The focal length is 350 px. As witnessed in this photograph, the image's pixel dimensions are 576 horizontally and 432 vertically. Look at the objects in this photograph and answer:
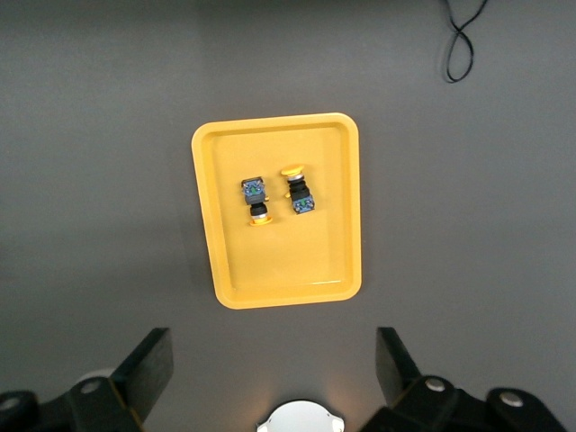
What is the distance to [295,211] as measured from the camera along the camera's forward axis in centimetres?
59.3

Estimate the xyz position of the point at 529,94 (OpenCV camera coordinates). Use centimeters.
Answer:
(39.6, -20.4, 57.1)

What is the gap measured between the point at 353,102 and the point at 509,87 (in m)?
0.260

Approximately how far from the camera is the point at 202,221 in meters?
0.621

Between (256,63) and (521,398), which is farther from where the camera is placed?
(256,63)

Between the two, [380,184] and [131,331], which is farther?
[131,331]

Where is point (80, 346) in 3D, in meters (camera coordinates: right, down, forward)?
(-0.419, 0.259, 0.690)

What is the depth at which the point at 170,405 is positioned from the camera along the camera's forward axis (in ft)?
2.422

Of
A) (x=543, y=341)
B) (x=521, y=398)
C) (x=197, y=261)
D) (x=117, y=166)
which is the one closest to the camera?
(x=521, y=398)

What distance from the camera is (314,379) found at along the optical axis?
729 mm

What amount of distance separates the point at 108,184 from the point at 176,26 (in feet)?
0.922

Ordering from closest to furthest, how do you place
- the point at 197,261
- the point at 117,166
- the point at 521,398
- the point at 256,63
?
the point at 521,398 → the point at 256,63 → the point at 117,166 → the point at 197,261

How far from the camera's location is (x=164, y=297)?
26.08 inches

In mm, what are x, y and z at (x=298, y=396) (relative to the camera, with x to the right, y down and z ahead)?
(17, 383, 741)

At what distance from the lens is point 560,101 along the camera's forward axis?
0.576 meters

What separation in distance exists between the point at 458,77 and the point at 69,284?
0.779m

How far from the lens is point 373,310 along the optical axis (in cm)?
68.4

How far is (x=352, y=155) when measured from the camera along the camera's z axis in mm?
564

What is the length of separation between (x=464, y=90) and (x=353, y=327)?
474 mm

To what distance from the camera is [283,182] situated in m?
0.603

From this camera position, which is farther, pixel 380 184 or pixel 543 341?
pixel 543 341

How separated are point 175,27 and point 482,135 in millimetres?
529

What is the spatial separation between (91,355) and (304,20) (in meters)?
0.739
